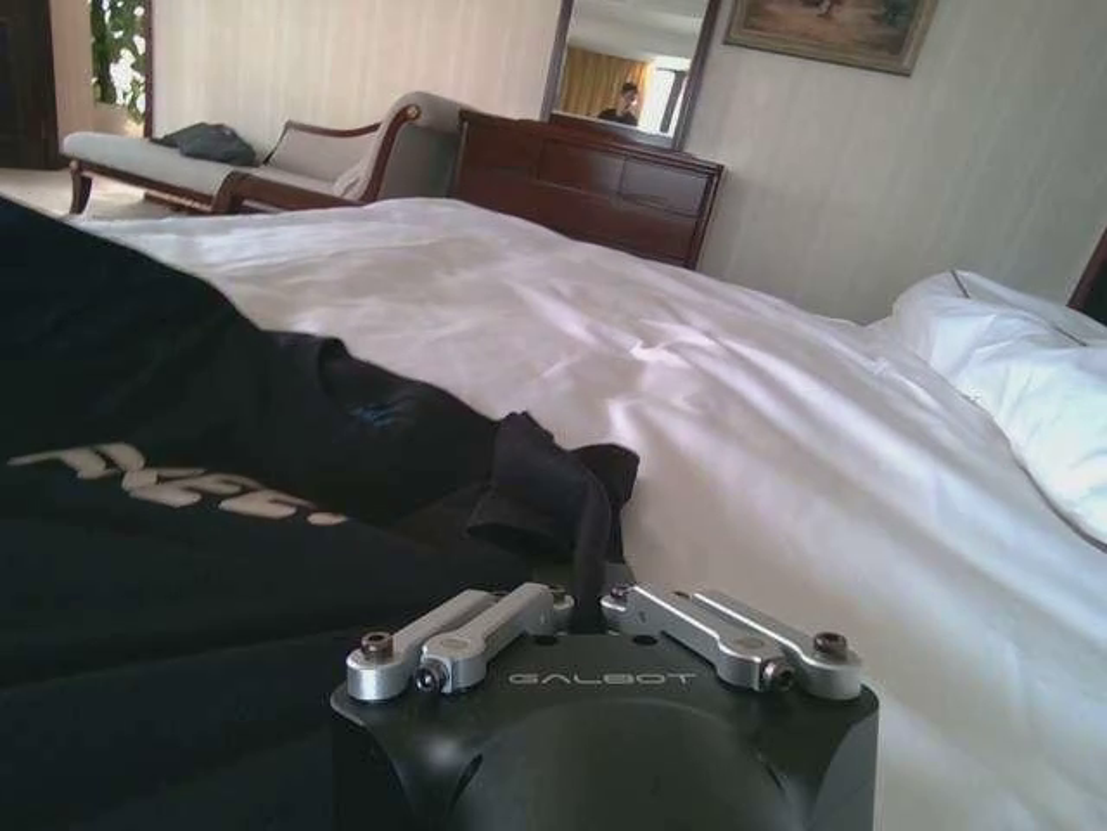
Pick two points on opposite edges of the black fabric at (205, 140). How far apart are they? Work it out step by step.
Real size: about 45.1 cm
Opposite edges: (166, 133), (253, 149)
Apparent size = sqrt((253 - 166)^2 + (149 - 133)^2) = 88 px
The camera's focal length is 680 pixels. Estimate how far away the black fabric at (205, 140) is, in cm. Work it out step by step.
Depth = focal length * real size / apparent size = 680 * 45.1 / 88 = 348.5 cm
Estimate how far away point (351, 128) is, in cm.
357.4
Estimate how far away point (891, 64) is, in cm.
282.5
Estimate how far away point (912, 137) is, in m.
2.89
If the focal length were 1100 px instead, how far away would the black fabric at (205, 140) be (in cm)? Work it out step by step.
Depth = focal length * real size / apparent size = 1100 * 45.1 / 88 = 563.8 cm
